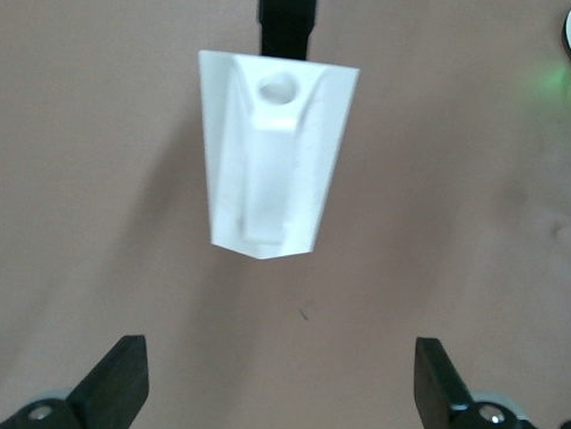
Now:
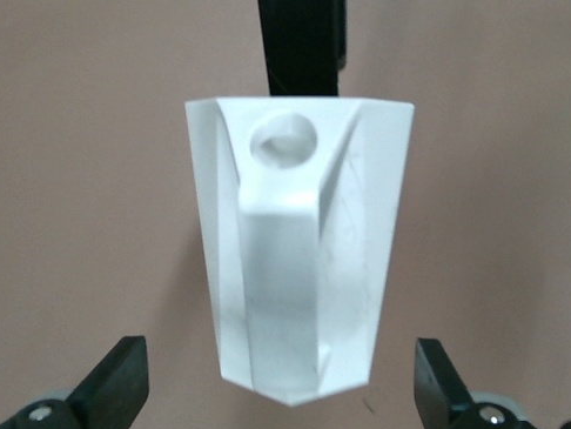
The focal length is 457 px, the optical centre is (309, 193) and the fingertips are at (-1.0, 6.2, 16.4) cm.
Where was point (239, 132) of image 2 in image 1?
[250, 80]
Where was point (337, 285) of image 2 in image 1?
[299, 183]
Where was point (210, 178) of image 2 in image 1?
[220, 107]
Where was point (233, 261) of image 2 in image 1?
[232, 162]
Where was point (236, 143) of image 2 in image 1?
[249, 87]
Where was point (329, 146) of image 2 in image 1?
[304, 93]
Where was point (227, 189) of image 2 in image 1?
[232, 116]
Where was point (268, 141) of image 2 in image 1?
[265, 86]
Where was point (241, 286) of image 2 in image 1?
[237, 178]
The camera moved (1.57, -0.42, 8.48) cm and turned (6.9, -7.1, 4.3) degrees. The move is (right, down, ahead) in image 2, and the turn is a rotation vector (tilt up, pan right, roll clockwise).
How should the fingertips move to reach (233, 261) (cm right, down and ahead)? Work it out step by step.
Same point in image 1: (232, 162)
Lens distortion: small
Corrected for the turn = (232, 162) rotated by (-6.9, 7.1, -4.3) degrees = (289, 221)
Parallax in x = 289 - 233 = 56 px
Pixels from centre = 289 - 309 = -20 px
Depth = (focal length · move right - pixels from centre · move ahead) / parallax = (457 · 1.57 - (-20) · 8.48) / 56 = (717.49 - (-169.6)) / 56 = 887.09 / 56 = 15.8 cm
Right of the camera = (x - centre x) · depth / focal length = (233 - 309) · 15.8 / 457 = -2.6 cm
Down from the camera = (y - centre y) · depth / focal length = (261 - 193) · 15.8 / 457 = 2.4 cm
From the fingertips = (right, down, depth) - fingertips = (-2.6, 2.4, 15.8) - (-1.0, 6.2, 16.4) = (-1.6, -3.8, -0.6) cm
Would the fingertips close on that exact spot? no
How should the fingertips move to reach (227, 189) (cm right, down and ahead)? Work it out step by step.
Same point in image 1: (232, 116)
Lens distortion: small
Corrected for the turn = (232, 116) rotated by (-6.9, 7.1, -4.3) degrees = (287, 176)
Parallax in x = 287 - 227 = 60 px
Pixels from centre = 287 - 309 = -22 px
Depth = (focal length · move right - pixels from centre · move ahead) / parallax = (457 · 1.57 - (-22) · 8.48) / 60 = (717.49 - (-186.56)) / 60 = 904.05 / 60 = 15.1 cm
Right of the camera = (x - centre x) · depth / focal length = (227 - 309) · 15.1 / 457 = -2.7 cm
Down from the camera = (y - centre y) · depth / focal length = (189 - 193) · 15.1 / 457 = -0.1 cm
From the fingertips = (right, down, depth) - fingertips = (-2.7, -0.1, 15.1) - (-1.0, 6.2, 16.4) = (-1.7, -6.3, -1.3) cm
Would the fingertips close on that exact spot? no
